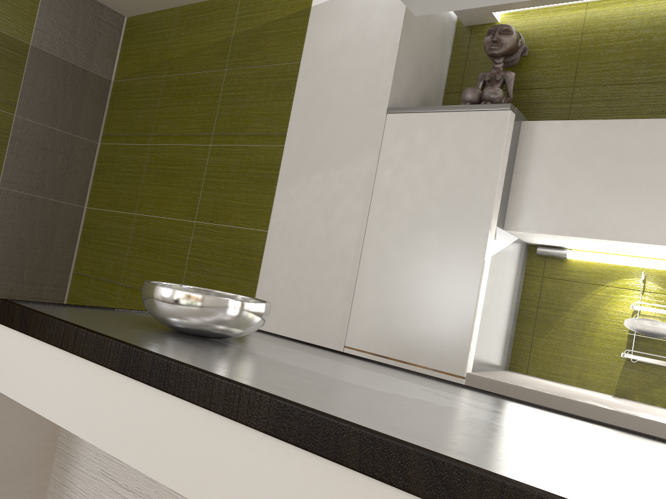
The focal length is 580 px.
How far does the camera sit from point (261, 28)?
2.96m

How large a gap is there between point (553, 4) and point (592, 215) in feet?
3.42

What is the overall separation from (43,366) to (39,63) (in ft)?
8.92

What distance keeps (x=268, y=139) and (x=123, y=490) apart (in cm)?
187

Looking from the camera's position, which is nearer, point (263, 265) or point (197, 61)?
point (263, 265)

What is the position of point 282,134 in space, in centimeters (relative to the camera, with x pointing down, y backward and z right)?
(-55, -276, -24)

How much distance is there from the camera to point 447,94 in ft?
9.25

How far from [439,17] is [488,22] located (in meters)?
0.24

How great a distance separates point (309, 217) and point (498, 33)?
3.74 feet

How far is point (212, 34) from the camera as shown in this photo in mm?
3184

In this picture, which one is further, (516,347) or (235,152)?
(235,152)

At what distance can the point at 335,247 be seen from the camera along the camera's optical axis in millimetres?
2480

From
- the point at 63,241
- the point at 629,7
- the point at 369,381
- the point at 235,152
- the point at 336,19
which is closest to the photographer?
the point at 369,381

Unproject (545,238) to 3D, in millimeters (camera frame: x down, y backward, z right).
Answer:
(-41, -2228, 820)

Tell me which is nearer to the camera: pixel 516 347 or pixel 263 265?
pixel 516 347

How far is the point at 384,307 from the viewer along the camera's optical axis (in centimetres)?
230

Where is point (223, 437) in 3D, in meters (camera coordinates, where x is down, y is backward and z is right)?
(0.29, -0.88, -0.17)

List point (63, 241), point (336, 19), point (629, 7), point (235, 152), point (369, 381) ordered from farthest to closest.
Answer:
point (63, 241), point (235, 152), point (336, 19), point (629, 7), point (369, 381)

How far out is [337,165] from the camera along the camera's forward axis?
100 inches

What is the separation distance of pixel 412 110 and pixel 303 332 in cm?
105

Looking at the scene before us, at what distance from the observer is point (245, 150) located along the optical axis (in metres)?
2.89

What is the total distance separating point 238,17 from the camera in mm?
3079

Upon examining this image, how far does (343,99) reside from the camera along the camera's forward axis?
2584 millimetres
